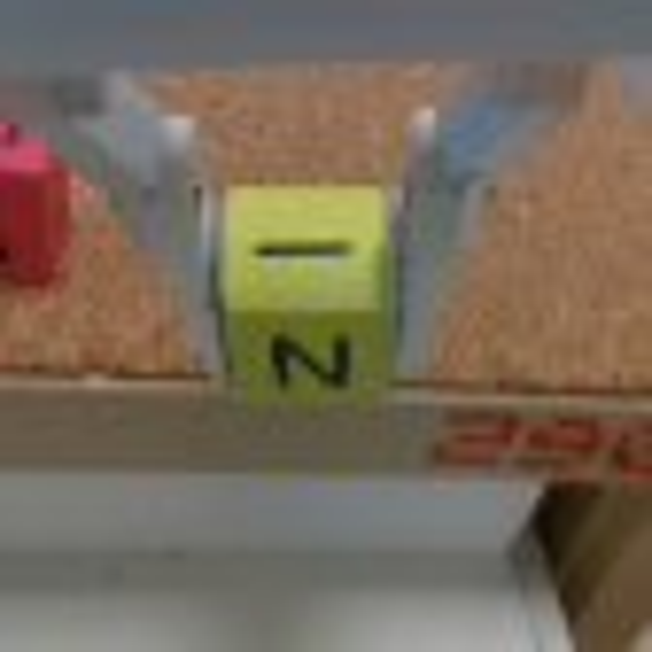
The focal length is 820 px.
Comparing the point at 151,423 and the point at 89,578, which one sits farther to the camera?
the point at 89,578

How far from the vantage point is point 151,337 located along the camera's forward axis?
22.1 cm

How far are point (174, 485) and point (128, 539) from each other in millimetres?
34

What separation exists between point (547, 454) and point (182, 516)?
0.394ft

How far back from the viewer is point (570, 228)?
295 mm

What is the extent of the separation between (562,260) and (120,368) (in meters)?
0.154

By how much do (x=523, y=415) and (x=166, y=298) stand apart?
0.109 meters

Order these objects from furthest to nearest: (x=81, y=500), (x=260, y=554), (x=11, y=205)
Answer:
(x=260, y=554) → (x=81, y=500) → (x=11, y=205)

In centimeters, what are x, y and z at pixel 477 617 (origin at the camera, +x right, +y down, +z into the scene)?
(5.0, 10.2, 28.9)

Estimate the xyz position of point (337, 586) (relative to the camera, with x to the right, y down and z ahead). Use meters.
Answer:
(0.001, 0.091, 0.288)

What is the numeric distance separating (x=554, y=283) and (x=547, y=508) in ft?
0.395

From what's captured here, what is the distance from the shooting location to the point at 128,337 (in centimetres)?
22.0

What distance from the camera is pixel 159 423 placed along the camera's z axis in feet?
0.724

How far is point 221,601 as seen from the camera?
27.7 cm

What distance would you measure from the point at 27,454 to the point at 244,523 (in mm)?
84

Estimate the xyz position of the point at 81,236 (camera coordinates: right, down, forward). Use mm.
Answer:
(-76, -27, 247)

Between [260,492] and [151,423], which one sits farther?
[260,492]

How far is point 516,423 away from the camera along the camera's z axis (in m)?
0.241

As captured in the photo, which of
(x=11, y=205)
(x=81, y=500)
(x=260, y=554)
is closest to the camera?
(x=11, y=205)

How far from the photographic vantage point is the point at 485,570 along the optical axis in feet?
0.998

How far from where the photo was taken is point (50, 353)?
0.212 metres

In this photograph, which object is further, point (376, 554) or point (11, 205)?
point (376, 554)

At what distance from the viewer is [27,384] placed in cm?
20.7
